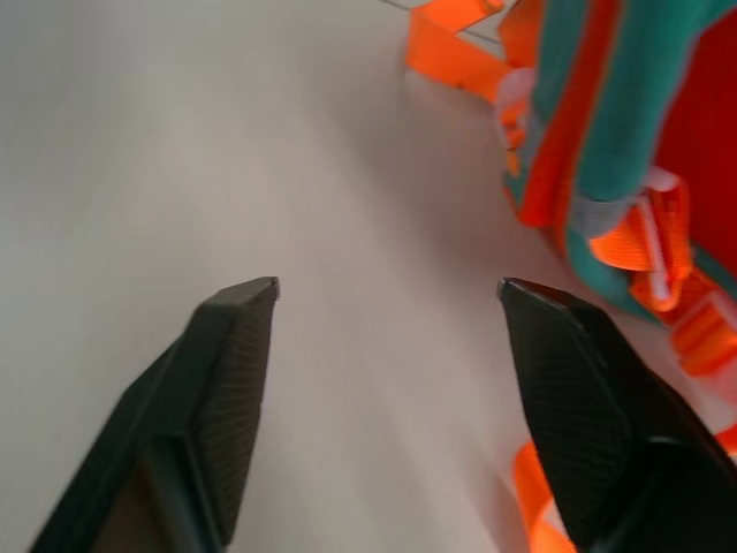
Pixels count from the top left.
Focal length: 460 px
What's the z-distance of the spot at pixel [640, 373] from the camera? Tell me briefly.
Somewhere near 62 mm.
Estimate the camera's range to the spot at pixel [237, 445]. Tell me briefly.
Looks like 70 mm.
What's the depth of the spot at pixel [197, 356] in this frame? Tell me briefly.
The spot at pixel [197, 356] sits about 64 mm away.
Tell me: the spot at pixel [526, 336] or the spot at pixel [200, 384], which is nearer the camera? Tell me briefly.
It's the spot at pixel [200, 384].
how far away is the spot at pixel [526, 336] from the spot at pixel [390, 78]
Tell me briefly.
My estimate is 251 mm.
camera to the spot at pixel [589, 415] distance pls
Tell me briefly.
64 mm or so.
